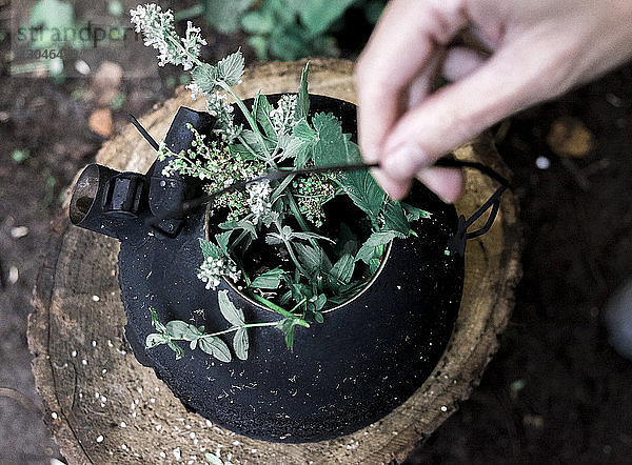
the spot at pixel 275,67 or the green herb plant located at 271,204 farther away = The spot at pixel 275,67.
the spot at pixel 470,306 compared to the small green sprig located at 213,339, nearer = The small green sprig located at 213,339.
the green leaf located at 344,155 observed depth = 46.0 centimetres.
